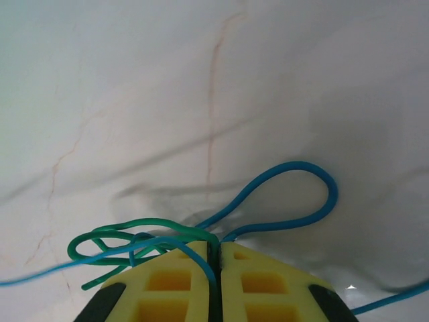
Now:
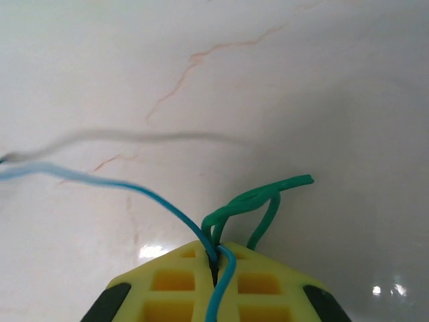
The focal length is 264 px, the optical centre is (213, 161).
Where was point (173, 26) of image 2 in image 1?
[39, 156]
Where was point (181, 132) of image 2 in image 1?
[62, 213]
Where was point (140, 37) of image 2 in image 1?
[29, 167]
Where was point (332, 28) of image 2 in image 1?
[95, 133]
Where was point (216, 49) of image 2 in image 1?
[58, 162]
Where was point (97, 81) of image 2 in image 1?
[21, 197]
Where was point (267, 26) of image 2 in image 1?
[72, 142]
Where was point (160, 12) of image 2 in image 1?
[32, 151]
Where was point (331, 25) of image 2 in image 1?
[94, 132]
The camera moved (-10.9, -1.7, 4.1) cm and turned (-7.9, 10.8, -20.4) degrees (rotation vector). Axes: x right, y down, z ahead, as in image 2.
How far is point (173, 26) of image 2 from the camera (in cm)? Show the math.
Match in image 1: (39, 156)
Lens distortion: small
With the camera's turn undone = (39, 156) rotated by (7.9, -10.8, 20.4) degrees = (-27, 33)
Disparity in x = -27 − 173 = -200 px
Pixels from centre = -27 − 213 = -240 px
Depth = (focal length × move right − pixels from centre × move ahead) ÷ disparity = (264 × (-10.9) − (-240) × 4.1) ÷ (-200) = (-2877.6 − (-984)) ÷ (-200) = -1893.6 ÷ (-200) = 9.5 cm
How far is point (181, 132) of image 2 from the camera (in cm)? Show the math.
Match in image 1: (62, 213)
Lens distortion: small
With the camera's turn undone = (62, 213) rotated by (7.9, -10.8, 20.4) degrees = (-15, 108)
Disparity in x = -15 − 181 = -196 px
Pixels from centre = -15 − 213 = -228 px
Depth = (focal length × move right − pixels from centre × move ahead) ÷ disparity = (264 × (-10.9) − (-228) × 4.1) ÷ (-196) = (-2877.6 − (-934.8)) ÷ (-196) = -1942.8 ÷ (-196) = 9.9 cm
